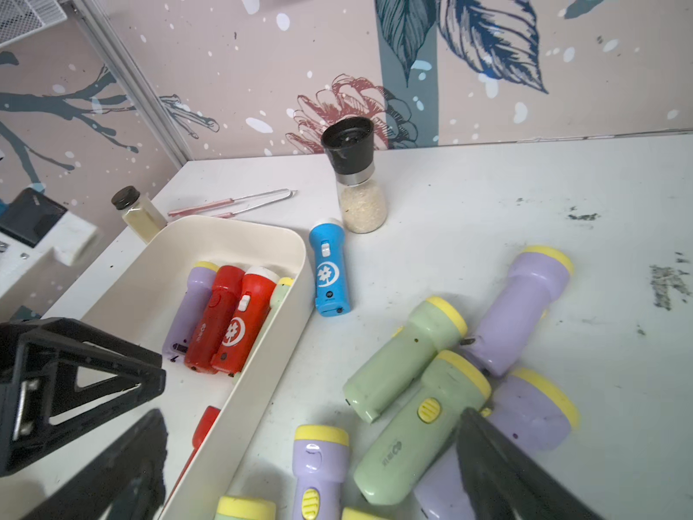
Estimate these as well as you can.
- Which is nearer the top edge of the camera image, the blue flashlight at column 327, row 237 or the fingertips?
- The blue flashlight at column 327, row 237
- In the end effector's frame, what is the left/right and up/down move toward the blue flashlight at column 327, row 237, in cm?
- 1.6 cm to the right / 5.5 cm down
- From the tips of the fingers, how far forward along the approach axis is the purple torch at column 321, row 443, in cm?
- 7.8 cm
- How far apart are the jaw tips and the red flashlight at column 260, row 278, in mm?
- 259 mm
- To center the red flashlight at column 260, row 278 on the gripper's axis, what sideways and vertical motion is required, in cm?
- 6.3 cm to the left / 8.8 cm down
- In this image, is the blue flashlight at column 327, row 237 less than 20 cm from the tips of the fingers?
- No
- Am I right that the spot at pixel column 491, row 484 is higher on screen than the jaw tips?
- No
